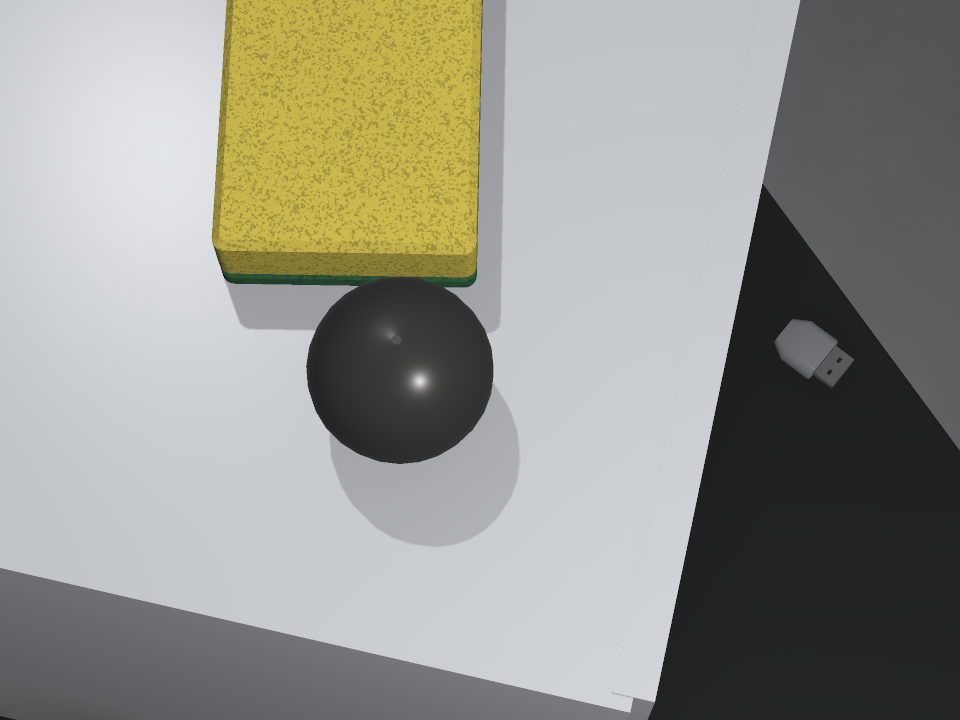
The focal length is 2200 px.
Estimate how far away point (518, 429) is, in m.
0.520
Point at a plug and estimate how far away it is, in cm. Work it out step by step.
Position in the image: (812, 352)
Endpoints: (783, 330), (842, 375)
Size in the image = sqrt((842 - 783)^2 + (375 - 330)^2) = 74 px
Actual size ≈ 2.8 cm
Distance from the camera = focal length * actual size / size in the image = 2200 * 2.8 / 74 = 83.2 cm
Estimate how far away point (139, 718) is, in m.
0.717
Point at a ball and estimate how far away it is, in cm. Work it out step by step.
Position in the image: (400, 370)
Endpoints: (334, 304), (465, 436)
Size in the image = sqrt((465 - 334)^2 + (436 - 304)^2) = 186 px
Actual size ≈ 4.2 cm
Distance from the camera = focal length * actual size / size in the image = 2200 * 4.2 / 186 = 49.7 cm
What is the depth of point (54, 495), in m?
0.516
